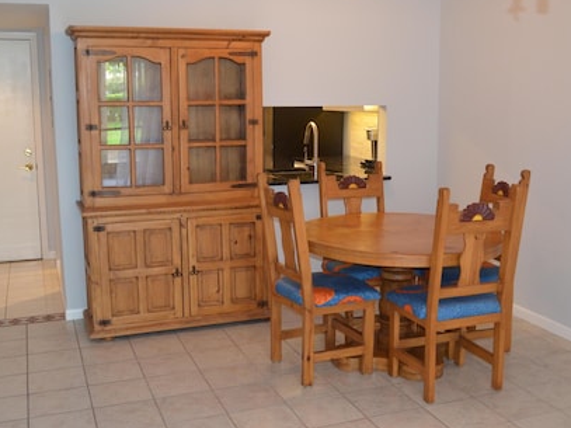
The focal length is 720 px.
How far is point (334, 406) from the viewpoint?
3.50 m

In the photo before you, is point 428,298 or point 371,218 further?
point 371,218

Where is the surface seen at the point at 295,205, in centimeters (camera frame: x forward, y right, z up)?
(350, 5, 4)

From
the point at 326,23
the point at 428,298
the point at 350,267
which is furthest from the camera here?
the point at 326,23

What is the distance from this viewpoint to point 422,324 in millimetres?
3508

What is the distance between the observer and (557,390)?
361 cm

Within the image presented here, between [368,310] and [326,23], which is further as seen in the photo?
[326,23]

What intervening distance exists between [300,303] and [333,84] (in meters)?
2.15

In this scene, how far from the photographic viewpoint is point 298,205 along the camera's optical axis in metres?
3.50

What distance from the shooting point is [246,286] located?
4.75 metres

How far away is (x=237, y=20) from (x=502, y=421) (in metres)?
3.13

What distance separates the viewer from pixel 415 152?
5.60 meters

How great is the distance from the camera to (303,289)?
3.63m

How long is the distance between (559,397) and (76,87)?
3363mm

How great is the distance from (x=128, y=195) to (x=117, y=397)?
1364 millimetres

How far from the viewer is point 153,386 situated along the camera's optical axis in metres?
3.80

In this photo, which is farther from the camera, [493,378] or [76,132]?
[76,132]

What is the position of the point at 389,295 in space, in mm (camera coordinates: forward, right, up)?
(3749, 546, -428)

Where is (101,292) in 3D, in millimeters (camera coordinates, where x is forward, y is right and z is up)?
(4443, -1114, -478)

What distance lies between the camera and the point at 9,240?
22.3ft

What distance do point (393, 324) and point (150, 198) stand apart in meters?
1.76

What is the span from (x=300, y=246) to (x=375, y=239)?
17.7 inches

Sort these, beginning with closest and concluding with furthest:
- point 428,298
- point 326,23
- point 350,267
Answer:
point 428,298, point 350,267, point 326,23
